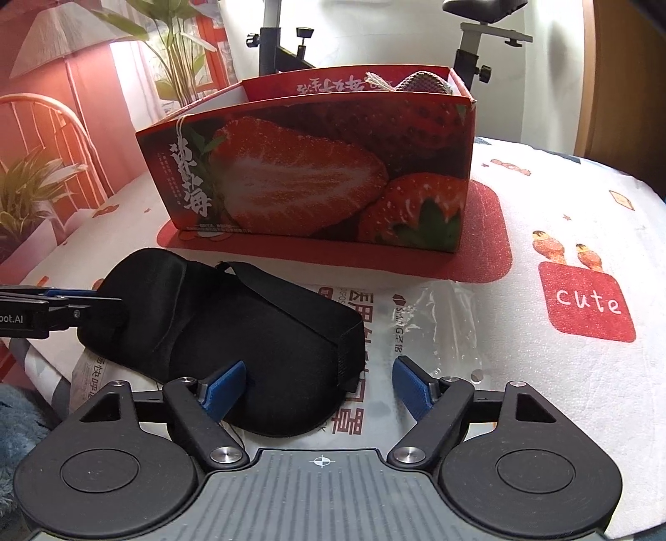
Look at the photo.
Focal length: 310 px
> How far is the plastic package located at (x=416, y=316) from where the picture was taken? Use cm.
20.4 cm
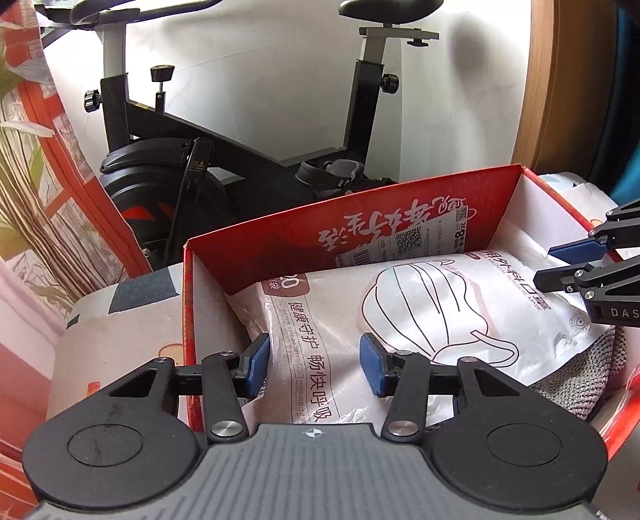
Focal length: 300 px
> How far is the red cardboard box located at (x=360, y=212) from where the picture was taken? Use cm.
21.6 cm
